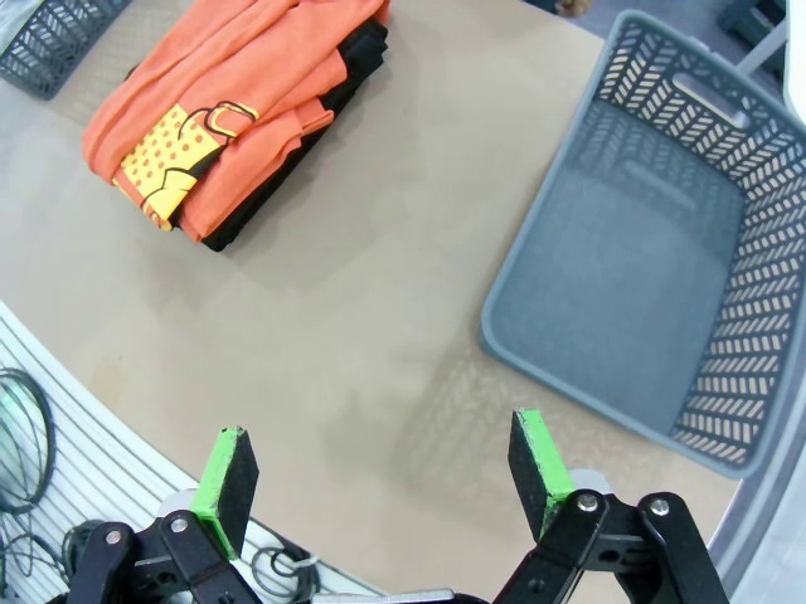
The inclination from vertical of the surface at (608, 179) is 90 degrees.
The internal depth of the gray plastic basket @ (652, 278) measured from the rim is 12 cm.
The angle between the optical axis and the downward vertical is 9 degrees.
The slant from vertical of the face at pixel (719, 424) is 2 degrees.
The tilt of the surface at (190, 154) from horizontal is 11 degrees.
